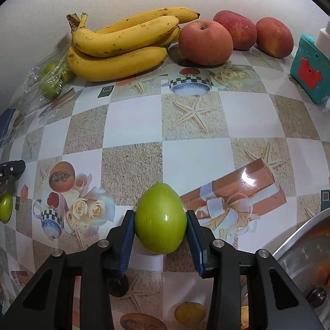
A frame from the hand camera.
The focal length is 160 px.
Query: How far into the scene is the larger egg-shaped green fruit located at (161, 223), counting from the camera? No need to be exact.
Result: Approximately 10 cm.
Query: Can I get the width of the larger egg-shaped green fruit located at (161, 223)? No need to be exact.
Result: Approximately 4 cm.
